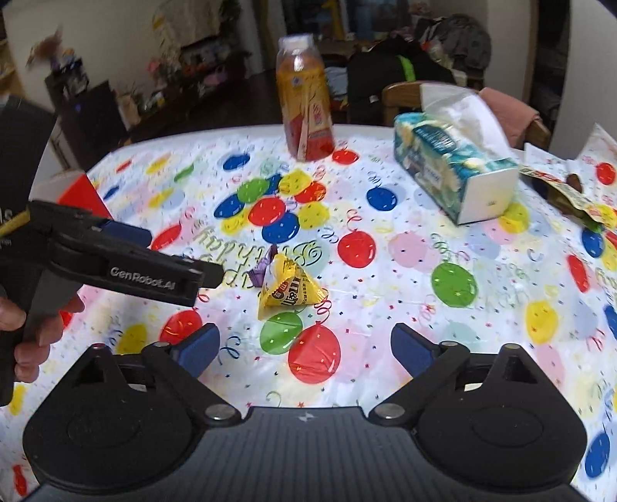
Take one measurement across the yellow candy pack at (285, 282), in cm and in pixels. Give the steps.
Physical size ≈ 4.5 cm
Opposite edges: (277, 253), (292, 306)
Size in the image = √((292 − 277)² + (306 − 253)²) = 55 px
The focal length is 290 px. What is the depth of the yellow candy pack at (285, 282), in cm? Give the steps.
Depth = focal length × physical size ÷ size in the image = 290 × 4.5 ÷ 55 = 23.7 cm
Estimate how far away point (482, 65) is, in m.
1.220
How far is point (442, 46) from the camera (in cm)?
130.7
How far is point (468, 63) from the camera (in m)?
1.248
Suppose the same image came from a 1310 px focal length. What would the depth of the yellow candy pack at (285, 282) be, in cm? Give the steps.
Depth = focal length × physical size ÷ size in the image = 1310 × 4.5 ÷ 55 = 107.2 cm
